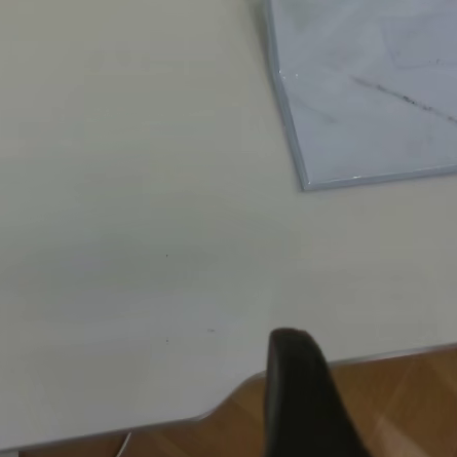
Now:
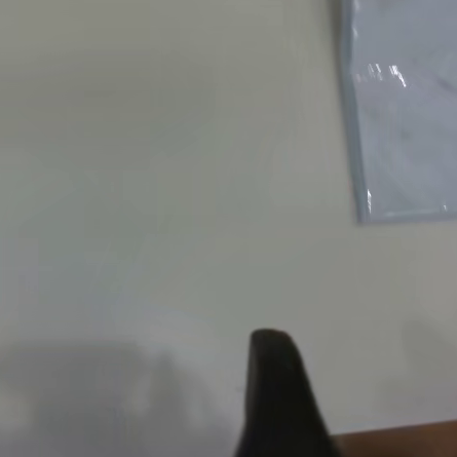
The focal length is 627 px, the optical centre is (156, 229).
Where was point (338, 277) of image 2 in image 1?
[288, 233]
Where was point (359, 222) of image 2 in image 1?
[301, 190]
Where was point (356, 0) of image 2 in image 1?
[277, 25]
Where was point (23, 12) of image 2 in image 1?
[7, 53]
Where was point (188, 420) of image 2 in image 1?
[164, 360]
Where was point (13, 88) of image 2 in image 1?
[0, 107]
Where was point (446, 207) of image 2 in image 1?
[374, 172]
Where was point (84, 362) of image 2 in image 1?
[68, 316]
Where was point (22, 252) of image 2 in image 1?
[9, 230]
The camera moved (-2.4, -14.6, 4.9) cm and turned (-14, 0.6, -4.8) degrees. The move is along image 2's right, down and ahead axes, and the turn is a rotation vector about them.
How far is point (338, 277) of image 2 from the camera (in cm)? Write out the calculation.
Same point in image 1: (288, 233)
Lens distortion: small
Corrected for the turn = (288, 233) rotated by (14, -0.6, 4.8) degrees = (290, 89)
Shift in y = 89 − 277 = -188 px
Pixels from centre = 89 − 229 = -140 px
Depth = (focal length × move down − pixels from centre × move ahead) ÷ shift = (627 × (-14.6) − (-140) × 4.9) ÷ (-188) = (-9154.2 − (-686)) ÷ (-188) = -8468.2 ÷ (-188) = 45.0 cm
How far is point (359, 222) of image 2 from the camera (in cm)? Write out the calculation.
Same point in image 1: (301, 190)
Lens distortion: small
Corrected for the turn = (301, 190) rotated by (14, -0.6, 4.8) degrees = (310, 44)
Shift in y = 44 − 222 = -178 px
Pixels from centre = 44 − 229 = -185 px
Depth = (focal length × move down − pixels from centre × move ahead) ÷ shift = (627 × (-14.6) − (-185) × 4.9) ÷ (-178) = (-9154.2 − (-906.5)) ÷ (-178) = -8247.7 ÷ (-178) = 46.3 cm
